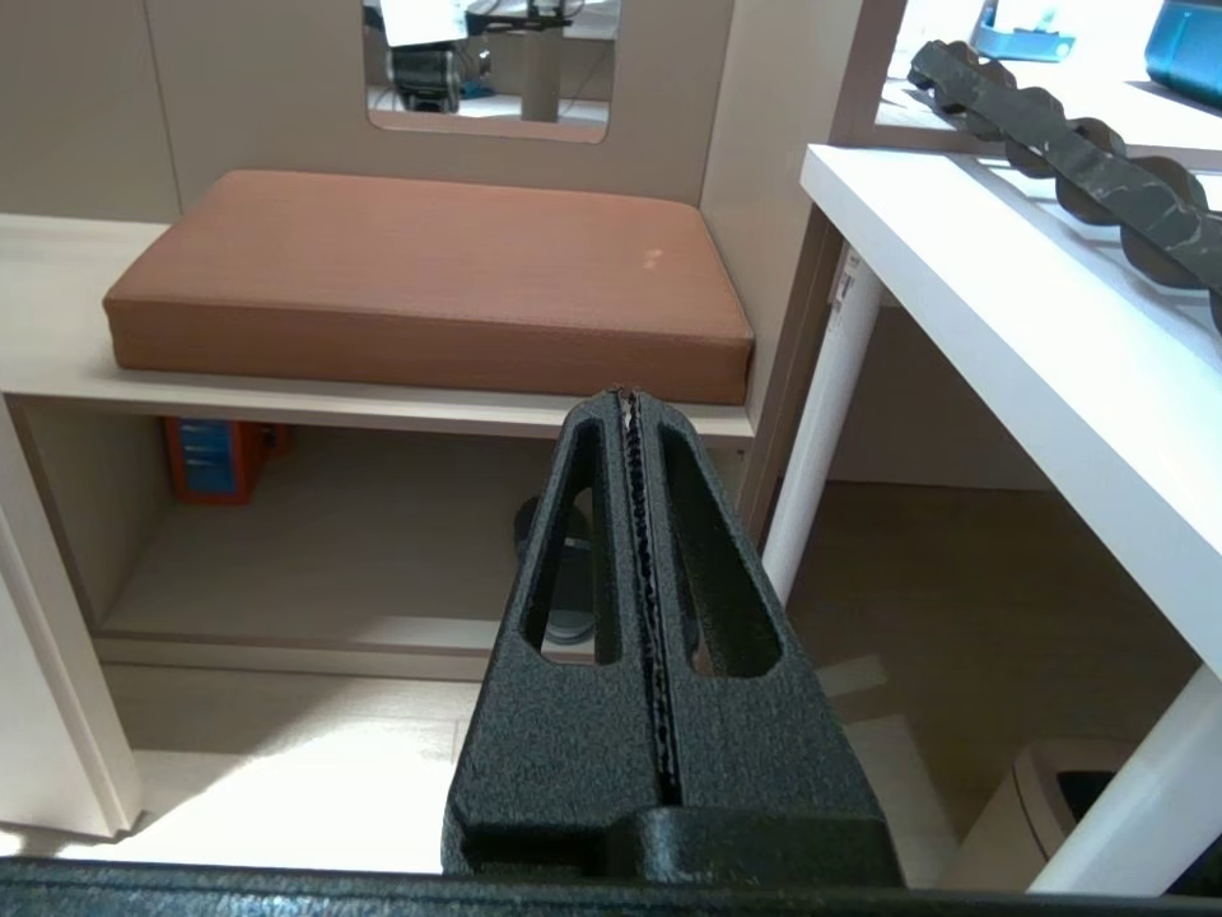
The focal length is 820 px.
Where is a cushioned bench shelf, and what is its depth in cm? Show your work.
Pixel: (427, 273)
Edges: (131, 265), (738, 302)
Size in the image = √((738 − 131)² + (302 − 265)²) = 608 px
Real size ≈ 65.6 cm
Depth = focal length × real size ÷ size in the image = 820 × 65.6 ÷ 608 = 88.5 cm
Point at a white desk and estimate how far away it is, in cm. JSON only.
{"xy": [1063, 368], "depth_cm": 37.1}
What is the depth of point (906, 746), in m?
1.040
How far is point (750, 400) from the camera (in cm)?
87.2
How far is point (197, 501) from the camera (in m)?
1.212
